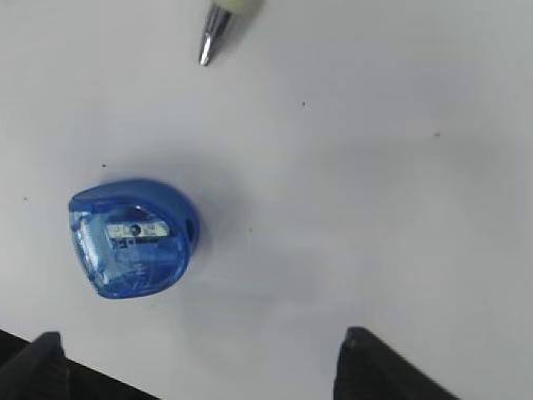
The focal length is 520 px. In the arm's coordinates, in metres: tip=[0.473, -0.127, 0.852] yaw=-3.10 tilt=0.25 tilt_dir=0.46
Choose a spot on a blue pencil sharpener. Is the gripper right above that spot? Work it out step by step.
Blue pencil sharpener: pixel (134, 228)
Going straight down, the gripper lands at: (236, 221)
Gap right in the image ≈ -0.030 m
Gap up in the image ≈ 0.003 m
Image right, in the arm's axes = (cos(yaw), sin(yaw)) = (cos(-3.10), sin(-3.10)) = (-0.999, -0.042)
Image up, in the arm's axes = (-sin(yaw), cos(yaw)) = (0.042, -0.999)
Move = gap right · image right + gap up · image up = -0.030 · (-0.999, -0.042) + 0.003 · (0.042, -0.999) = (0.030, -0.002) m
New position = tip + move = (0.473, -0.127) + (0.030, -0.002) = (0.503, -0.129) m
Distance to move = √(0.030² + (-0.002)²) = 0.030 m
Lined up (within 0.02 m)? 0.030 ≥ 0.02, so no
